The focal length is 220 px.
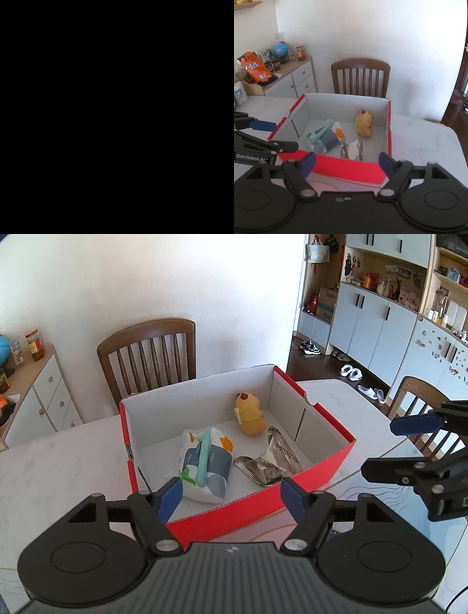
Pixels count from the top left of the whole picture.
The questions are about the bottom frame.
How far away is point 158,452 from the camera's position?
370mm

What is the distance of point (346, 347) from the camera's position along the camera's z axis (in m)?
2.109

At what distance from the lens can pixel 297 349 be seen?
2536 millimetres

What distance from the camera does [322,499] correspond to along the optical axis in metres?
0.090

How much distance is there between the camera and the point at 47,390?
0.642m

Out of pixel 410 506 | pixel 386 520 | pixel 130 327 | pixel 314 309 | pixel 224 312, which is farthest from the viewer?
pixel 314 309

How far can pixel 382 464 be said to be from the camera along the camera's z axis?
0.392 feet

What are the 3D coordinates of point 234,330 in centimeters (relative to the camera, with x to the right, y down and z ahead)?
(1.5, -51.3, 106.0)

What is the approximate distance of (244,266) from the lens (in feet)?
2.701

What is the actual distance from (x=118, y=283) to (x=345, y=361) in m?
2.508

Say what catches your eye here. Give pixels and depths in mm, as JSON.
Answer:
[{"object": "mint-green toothbrush", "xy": [203, 459], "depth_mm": 306}, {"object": "wooden chair", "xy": [151, 330], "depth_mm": 840}, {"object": "yellow plush toy", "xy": [250, 417], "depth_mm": 371}, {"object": "red cardboard box", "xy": [273, 502], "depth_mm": 253}, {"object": "silver snack wrapper", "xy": [269, 465], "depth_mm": 310}]

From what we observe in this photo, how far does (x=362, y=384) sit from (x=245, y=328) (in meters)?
1.624

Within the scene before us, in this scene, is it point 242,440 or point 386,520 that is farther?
point 242,440

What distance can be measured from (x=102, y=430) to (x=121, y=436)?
0.055 metres

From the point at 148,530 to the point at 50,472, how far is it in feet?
1.364

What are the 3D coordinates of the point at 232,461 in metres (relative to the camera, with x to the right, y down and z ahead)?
(0.001, 0.053, 0.363)

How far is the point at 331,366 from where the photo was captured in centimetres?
229.7

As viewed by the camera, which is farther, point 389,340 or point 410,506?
point 389,340
